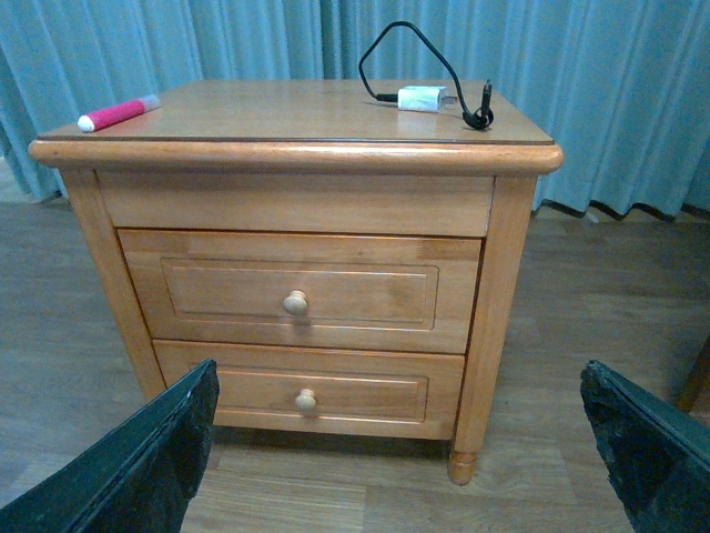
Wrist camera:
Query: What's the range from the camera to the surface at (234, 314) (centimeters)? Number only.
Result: 49.5
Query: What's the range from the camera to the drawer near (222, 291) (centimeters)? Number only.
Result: 48.0
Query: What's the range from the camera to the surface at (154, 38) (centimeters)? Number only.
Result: 112.2
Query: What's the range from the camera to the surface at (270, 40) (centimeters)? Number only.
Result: 110.7
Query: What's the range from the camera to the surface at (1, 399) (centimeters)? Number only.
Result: 77.9
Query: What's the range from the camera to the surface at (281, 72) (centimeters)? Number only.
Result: 114.4
